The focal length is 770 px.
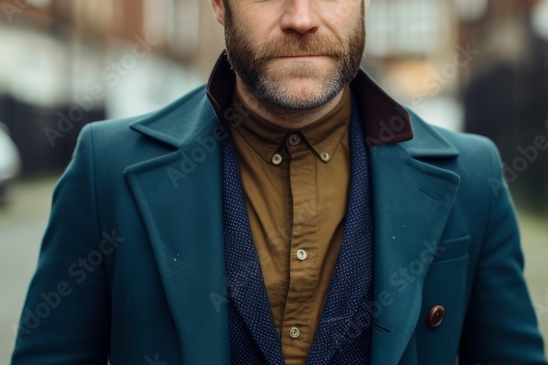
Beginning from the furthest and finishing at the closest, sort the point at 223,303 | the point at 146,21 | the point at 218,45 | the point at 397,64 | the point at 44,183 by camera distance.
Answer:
1. the point at 397,64
2. the point at 218,45
3. the point at 146,21
4. the point at 44,183
5. the point at 223,303

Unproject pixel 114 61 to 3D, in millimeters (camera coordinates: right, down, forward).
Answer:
(-5702, -4352, 27703)

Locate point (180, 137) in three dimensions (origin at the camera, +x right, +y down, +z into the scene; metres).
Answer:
(-0.23, -0.11, 1.91)

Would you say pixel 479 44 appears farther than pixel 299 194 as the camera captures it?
Yes

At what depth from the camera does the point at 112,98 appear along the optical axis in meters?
24.7

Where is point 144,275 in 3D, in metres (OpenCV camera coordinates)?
(-0.29, 0.21, 1.78)

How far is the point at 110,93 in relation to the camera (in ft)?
81.1

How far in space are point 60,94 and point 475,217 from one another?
67.3 ft

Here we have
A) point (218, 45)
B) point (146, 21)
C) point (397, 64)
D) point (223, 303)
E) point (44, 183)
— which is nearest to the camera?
point (223, 303)

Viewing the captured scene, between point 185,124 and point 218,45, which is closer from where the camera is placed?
point 185,124

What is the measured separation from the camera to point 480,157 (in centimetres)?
196

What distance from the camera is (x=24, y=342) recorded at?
179 cm

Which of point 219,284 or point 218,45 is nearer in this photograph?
point 219,284

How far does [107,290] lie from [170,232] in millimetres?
202

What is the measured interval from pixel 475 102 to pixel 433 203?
16437mm

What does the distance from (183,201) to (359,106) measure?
0.52 metres

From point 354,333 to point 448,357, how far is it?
280mm

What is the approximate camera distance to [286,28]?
168cm

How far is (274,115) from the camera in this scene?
1.83 meters

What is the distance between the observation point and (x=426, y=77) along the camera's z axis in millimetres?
40940

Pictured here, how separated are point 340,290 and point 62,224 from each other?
0.65m

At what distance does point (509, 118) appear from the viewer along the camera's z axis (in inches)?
560

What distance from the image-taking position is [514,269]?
1.89 m
